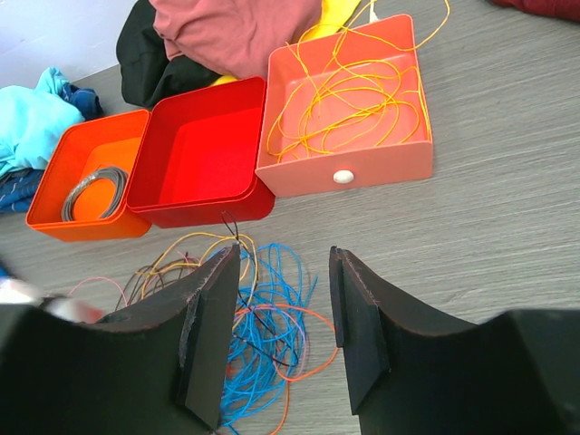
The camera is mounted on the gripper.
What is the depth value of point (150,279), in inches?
About 18.0 inches
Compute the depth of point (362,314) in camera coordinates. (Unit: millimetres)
About 95 millimetres
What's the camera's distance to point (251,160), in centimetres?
About 48.1 centimetres
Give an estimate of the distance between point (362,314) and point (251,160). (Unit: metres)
About 0.405 metres
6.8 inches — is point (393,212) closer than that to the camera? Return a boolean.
False
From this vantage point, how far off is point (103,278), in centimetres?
About 48.7 centimetres
